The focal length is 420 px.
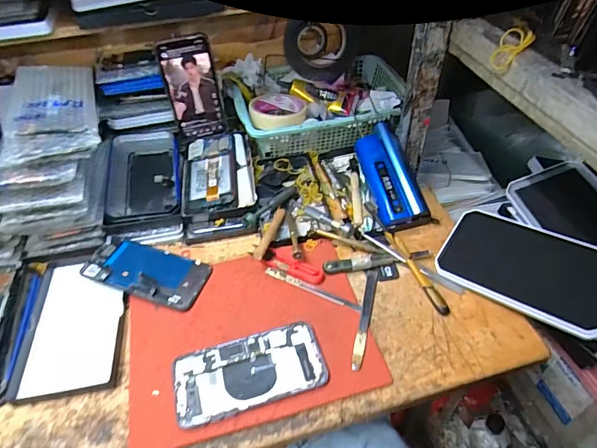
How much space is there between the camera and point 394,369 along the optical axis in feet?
1.383

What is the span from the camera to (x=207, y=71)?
0.583 metres

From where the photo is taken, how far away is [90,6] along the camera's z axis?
512 millimetres

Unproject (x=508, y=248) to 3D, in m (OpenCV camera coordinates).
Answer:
(0.239, 0.028, 0.473)

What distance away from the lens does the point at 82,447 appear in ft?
1.256

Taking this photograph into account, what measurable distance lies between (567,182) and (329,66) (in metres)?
0.400

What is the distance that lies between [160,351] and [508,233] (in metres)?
0.410

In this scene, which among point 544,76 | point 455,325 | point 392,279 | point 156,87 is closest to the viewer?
point 544,76

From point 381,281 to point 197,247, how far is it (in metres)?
0.240

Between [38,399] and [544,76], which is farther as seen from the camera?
[38,399]

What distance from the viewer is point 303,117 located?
2.092 ft

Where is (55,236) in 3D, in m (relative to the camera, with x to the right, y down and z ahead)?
(-0.308, 0.016, 0.527)

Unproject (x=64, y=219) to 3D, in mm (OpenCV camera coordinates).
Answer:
(-278, -5, 495)

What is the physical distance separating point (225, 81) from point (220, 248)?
11.79 inches

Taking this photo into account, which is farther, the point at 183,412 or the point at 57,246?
the point at 57,246

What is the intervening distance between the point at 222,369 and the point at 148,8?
0.455m

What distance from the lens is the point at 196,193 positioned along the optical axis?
0.570 metres

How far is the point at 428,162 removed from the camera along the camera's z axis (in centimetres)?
74.6

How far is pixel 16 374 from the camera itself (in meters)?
0.427

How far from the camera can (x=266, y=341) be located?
440 mm

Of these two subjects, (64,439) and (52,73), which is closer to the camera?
(64,439)

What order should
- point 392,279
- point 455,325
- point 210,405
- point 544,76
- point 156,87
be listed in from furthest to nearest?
point 156,87
point 392,279
point 455,325
point 210,405
point 544,76

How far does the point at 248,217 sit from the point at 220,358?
0.188m
